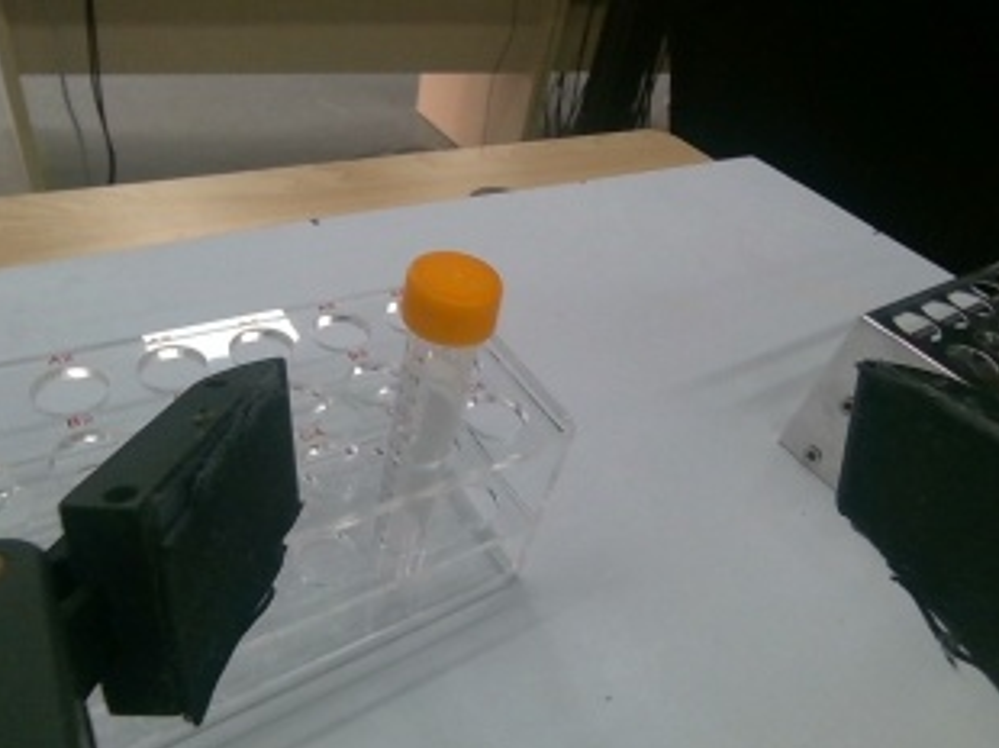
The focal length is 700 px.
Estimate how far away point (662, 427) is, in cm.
31.3
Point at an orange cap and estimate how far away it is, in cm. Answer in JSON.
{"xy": [452, 295], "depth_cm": 14.5}
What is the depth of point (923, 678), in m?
0.241
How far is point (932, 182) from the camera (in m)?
1.011
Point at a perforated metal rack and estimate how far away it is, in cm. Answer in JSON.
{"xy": [971, 330], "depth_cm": 27.9}
